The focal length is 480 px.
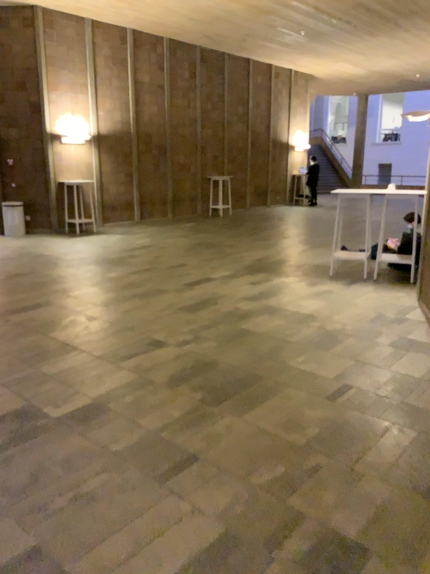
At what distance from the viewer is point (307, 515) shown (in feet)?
7.19

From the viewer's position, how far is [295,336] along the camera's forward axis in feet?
14.7

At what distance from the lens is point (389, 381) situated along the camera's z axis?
11.6 ft

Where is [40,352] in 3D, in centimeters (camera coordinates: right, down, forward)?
(-148, 61, 409)

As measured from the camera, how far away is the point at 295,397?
10.9 feet

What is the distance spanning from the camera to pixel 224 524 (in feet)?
7.04

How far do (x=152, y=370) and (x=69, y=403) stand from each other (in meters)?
0.74

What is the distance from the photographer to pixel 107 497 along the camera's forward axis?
2.31 meters

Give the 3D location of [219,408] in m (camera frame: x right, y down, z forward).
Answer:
(0.04, 0.84, 3.17)

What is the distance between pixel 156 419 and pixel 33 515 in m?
0.97

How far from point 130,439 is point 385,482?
4.62ft

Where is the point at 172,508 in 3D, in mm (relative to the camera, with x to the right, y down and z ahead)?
(-195, 1065, 2244)

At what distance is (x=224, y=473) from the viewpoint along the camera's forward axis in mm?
2496

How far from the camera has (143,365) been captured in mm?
3828

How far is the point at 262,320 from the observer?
4910 millimetres

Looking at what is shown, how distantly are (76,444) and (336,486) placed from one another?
4.73 feet

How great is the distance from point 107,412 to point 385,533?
5.79 ft
